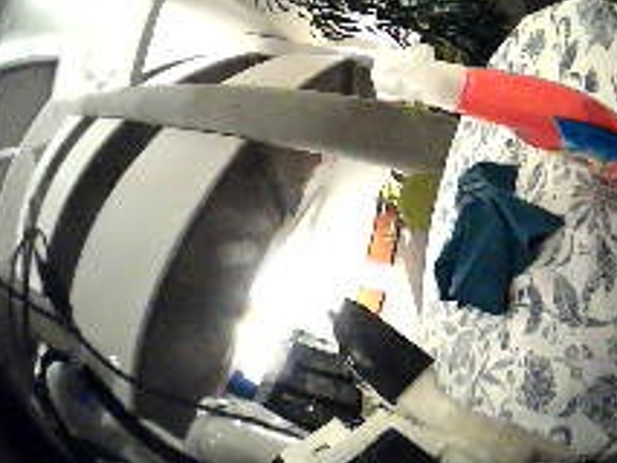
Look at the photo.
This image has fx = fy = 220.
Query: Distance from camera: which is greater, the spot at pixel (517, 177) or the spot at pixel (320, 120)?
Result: spot at pixel (320, 120)
